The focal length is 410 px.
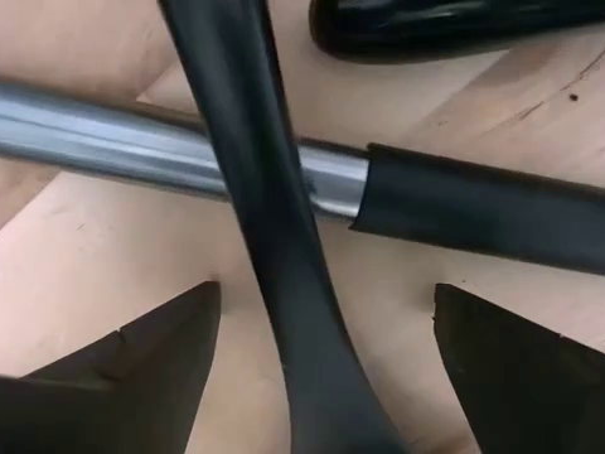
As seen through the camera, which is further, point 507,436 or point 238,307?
point 238,307

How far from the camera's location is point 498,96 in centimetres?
9.4

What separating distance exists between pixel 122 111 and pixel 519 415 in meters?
0.097

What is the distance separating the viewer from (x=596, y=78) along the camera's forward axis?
94 mm

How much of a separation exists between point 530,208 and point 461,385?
0.041 metres

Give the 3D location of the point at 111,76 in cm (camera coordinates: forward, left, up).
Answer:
(9.1, 4.3, 3.4)

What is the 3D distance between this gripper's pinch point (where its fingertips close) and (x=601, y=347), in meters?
0.077

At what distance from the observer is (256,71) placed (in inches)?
2.59

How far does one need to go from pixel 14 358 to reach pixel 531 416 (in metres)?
0.126

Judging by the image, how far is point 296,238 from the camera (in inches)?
3.06

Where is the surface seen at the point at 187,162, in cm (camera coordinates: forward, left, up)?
(8.5, 2.4, 1.4)

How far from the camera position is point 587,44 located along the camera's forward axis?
9.2 cm

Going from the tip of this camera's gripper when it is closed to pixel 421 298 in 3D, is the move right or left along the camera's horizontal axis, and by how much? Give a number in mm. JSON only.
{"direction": "right", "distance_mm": 23}

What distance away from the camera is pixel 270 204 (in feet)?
0.245

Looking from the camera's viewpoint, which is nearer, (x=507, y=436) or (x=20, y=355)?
(x=507, y=436)

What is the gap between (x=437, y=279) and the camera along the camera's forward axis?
0.350 ft

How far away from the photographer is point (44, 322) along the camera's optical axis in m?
0.108

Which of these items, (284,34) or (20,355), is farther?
(20,355)

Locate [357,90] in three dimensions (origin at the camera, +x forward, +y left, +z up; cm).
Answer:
(9.3, -1.2, 3.1)

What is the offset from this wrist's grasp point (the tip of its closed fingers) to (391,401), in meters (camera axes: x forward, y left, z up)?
(0.007, -0.017, -0.031)

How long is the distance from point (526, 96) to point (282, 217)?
0.065 metres

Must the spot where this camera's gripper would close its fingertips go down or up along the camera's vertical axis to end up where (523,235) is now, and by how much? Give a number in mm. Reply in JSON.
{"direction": "up", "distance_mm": 17}

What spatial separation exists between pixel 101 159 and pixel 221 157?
0.031 meters

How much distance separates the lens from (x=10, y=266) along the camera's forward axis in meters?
0.103

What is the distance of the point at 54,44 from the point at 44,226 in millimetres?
43
